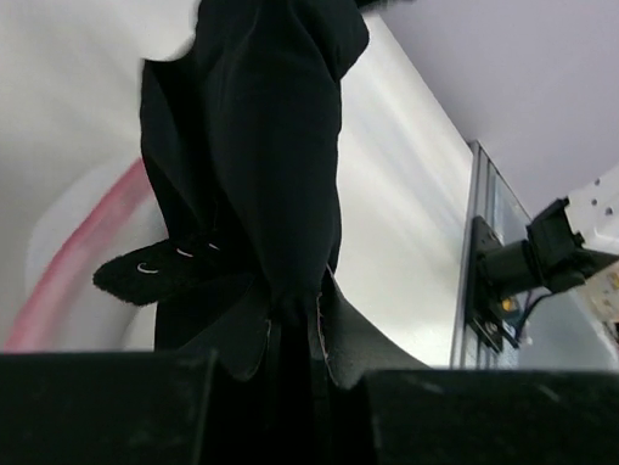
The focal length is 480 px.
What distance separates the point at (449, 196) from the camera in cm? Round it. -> 65
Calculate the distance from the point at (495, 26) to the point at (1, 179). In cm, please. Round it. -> 72
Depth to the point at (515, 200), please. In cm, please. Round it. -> 89
